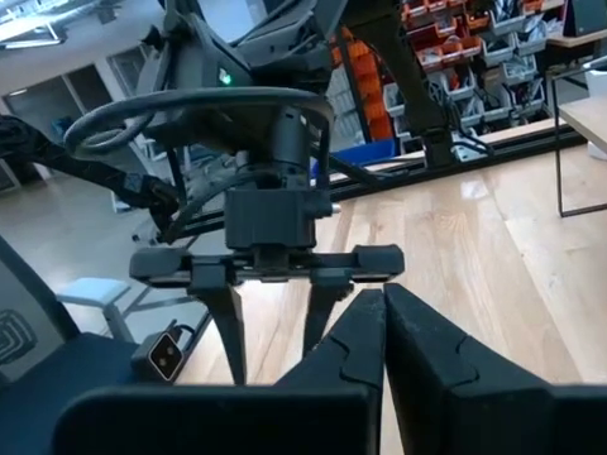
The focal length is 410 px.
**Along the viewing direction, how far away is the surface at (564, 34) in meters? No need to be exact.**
2.1

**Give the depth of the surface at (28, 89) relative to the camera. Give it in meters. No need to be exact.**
4.6

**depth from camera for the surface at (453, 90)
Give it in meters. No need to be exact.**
2.3

